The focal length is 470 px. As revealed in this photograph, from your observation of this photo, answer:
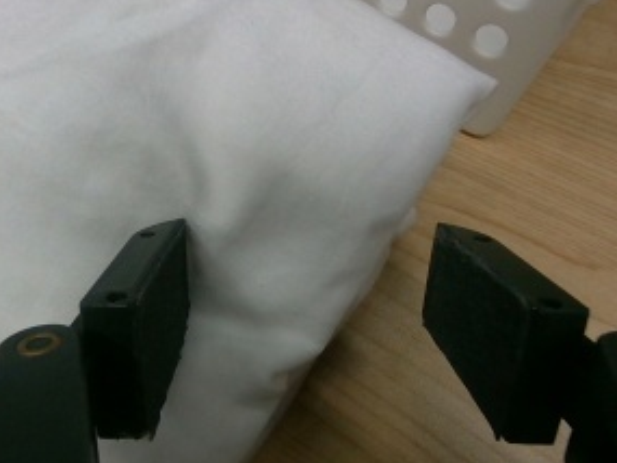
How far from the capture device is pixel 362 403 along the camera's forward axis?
5.06 inches

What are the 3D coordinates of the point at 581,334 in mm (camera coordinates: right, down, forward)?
(38, 15, 70)

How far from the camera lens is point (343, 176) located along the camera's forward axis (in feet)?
0.351

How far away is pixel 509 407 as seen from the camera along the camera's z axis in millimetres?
75

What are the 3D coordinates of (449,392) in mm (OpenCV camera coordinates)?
(37, 43, 130)

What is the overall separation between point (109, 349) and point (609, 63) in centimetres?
20.2

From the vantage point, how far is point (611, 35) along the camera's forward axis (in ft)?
0.639

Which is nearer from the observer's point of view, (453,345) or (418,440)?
(453,345)

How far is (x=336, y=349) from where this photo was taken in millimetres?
135

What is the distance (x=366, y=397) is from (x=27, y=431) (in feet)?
0.312

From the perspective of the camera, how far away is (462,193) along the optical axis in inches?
6.18

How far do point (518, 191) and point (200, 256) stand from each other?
0.354 feet

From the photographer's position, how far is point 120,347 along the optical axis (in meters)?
0.067

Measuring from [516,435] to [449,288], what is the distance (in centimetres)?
2.7

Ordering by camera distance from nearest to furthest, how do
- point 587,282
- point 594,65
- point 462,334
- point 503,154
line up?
point 462,334 → point 587,282 → point 503,154 → point 594,65

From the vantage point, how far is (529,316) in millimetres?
70

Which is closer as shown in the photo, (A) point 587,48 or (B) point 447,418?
(B) point 447,418

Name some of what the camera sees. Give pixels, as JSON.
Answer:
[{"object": "cloth", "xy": [18, 117]}]
